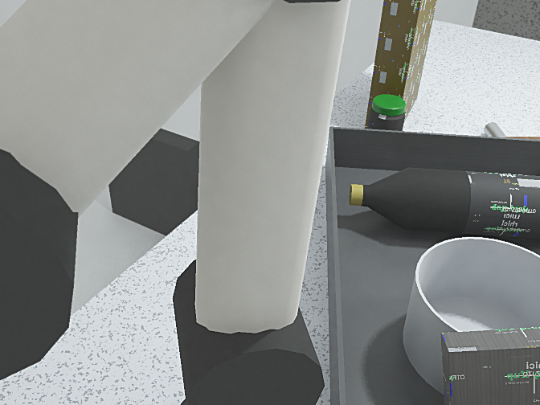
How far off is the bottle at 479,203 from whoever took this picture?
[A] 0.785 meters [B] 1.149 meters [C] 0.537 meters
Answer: A
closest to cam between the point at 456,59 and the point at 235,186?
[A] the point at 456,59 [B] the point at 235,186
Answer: B
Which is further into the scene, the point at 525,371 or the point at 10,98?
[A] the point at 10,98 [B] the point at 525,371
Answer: B
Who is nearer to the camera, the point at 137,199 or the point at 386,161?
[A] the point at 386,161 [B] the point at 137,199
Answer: A
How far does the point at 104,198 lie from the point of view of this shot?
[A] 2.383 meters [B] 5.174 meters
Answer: A
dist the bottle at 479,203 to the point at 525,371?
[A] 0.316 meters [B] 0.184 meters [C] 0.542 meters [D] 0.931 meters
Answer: A
